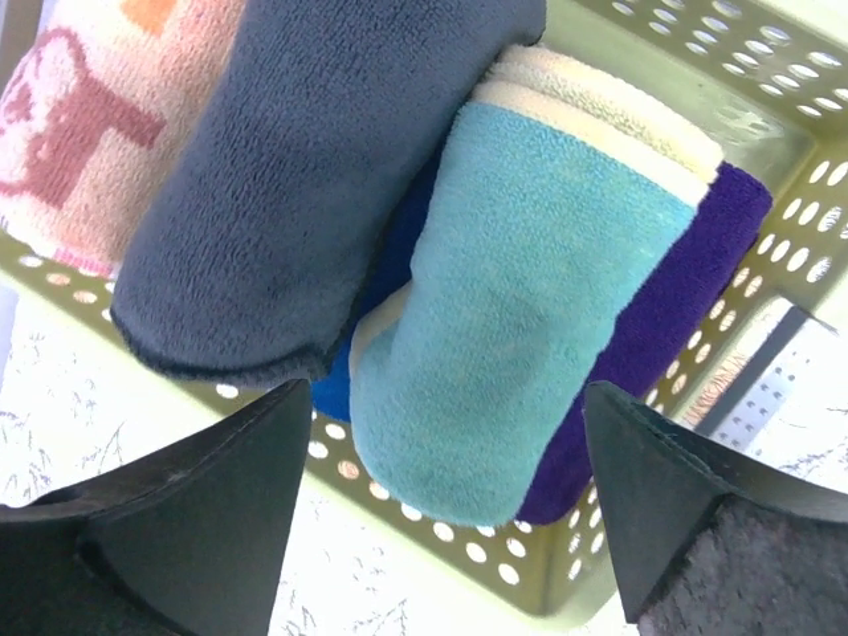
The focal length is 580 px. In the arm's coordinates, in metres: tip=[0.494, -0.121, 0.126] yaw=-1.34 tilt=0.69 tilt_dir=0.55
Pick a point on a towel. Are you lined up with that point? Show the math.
Towel: at (119, 69)
Going straight down, the gripper lands at: (457, 379)
Offset right in the picture ≈ -0.094 m
Offset up in the picture ≈ 0.084 m
Picture right, in the arm's axes = (cos(yaw), sin(yaw)) = (cos(-1.34), sin(-1.34)) = (0.229, -0.973)
Picture up, in the arm's axes = (-sin(yaw), cos(yaw)) = (0.973, 0.229)
Move = offset right × picture right + offset up × picture up = -0.094 × (0.229, -0.973) + 0.084 × (0.973, 0.229) = (0.060, 0.111) m
Goal = tip + move = (0.494, -0.121) + (0.060, 0.111) = (0.554, -0.010) m
Distance to move = √(0.060² + 0.111²) = 0.126 m
Lined up (within 0.02 m)? 0.126 ≥ 0.02, so no
